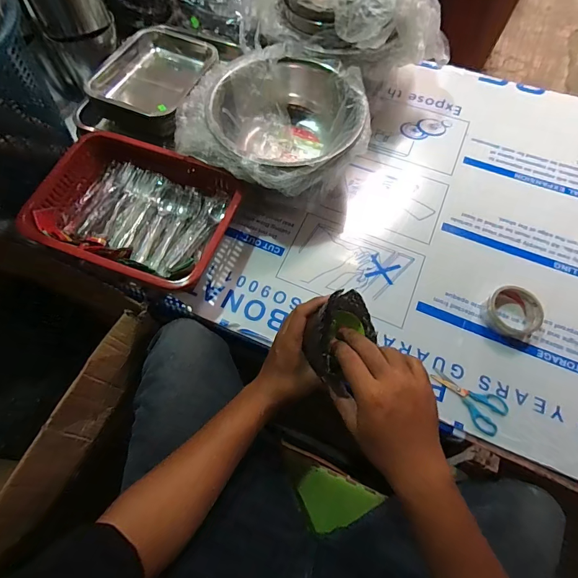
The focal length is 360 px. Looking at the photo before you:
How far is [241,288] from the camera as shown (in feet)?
2.169

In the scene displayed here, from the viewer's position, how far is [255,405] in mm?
439

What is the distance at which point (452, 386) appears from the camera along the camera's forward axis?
59.8 centimetres

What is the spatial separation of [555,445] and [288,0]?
92.6 cm

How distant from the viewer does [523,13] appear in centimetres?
158.7

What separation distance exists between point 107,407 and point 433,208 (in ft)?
2.374

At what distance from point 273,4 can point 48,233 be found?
62.9 cm

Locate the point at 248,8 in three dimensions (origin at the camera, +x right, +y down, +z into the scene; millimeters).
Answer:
(-85, -590, 759)

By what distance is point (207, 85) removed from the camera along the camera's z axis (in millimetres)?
664

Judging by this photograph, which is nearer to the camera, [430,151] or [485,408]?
[485,408]

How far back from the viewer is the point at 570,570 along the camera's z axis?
88.7 centimetres

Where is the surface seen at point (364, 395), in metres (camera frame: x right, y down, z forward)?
(0.071, 0.101, 0.342)

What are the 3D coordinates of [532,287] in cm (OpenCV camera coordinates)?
(44.9, -0.3, 66.6)

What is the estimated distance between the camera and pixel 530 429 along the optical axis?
1.867ft

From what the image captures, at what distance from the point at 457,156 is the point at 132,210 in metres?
0.684

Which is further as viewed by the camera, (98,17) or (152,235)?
(98,17)

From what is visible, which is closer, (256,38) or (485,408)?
(485,408)

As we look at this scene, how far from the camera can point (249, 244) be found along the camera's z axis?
699 mm

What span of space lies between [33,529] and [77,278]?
0.743 m

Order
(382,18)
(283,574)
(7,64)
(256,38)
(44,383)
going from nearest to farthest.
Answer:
(283,574), (7,64), (382,18), (256,38), (44,383)

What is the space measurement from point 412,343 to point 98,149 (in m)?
0.690

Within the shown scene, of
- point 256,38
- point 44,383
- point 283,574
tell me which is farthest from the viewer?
point 44,383

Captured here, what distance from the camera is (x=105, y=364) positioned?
0.620 metres
